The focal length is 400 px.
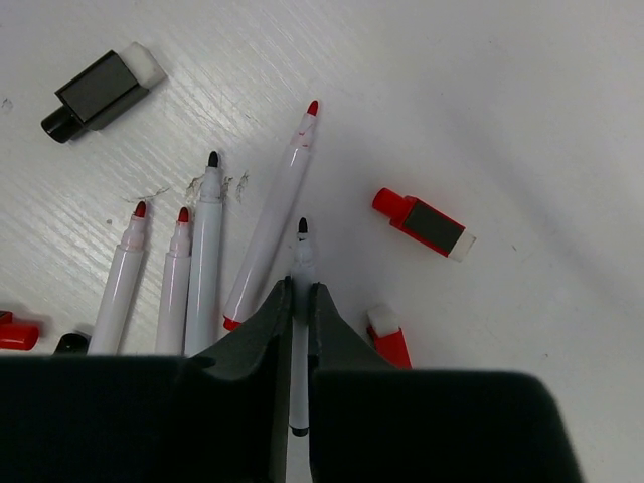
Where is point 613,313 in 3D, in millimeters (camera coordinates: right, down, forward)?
(132, 31, 175)

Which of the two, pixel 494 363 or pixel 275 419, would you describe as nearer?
pixel 275 419

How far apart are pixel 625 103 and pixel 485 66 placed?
2.44 inches

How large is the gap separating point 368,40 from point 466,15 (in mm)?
37

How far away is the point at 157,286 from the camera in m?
0.15

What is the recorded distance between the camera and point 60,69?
12.8 centimetres

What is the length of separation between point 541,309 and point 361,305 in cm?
8.1

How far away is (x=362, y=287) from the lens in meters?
0.16

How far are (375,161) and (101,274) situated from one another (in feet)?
0.36

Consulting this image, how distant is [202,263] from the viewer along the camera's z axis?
0.14 meters

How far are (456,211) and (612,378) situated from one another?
0.379 ft

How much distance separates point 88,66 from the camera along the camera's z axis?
0.13m

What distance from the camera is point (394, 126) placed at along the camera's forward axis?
0.15 meters

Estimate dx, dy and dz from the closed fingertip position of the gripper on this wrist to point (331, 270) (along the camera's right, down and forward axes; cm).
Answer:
(1.0, -0.8, 0.5)

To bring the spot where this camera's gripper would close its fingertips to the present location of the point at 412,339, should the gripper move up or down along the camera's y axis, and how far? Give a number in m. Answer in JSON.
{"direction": "down", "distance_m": 0.022}

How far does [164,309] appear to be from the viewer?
0.14 metres

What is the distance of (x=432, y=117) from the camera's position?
0.483 feet

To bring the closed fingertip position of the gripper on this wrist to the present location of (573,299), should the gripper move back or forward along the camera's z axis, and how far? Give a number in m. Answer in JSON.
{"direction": "forward", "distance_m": 0.022}

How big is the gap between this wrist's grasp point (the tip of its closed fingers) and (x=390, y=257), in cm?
3.7

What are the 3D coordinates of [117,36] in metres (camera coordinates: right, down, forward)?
(-0.067, -0.068, 0.128)

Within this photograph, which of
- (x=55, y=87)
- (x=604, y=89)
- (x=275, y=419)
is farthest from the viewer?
(x=604, y=89)

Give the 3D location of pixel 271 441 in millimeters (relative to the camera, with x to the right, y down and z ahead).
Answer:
(-9, 37, 73)

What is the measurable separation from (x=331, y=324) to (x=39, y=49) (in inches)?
5.05

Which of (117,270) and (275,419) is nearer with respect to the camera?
(275,419)

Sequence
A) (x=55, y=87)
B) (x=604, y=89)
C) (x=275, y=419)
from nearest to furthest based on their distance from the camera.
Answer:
(x=275, y=419), (x=55, y=87), (x=604, y=89)

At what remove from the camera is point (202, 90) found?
13.5cm

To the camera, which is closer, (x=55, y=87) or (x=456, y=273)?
(x=55, y=87)
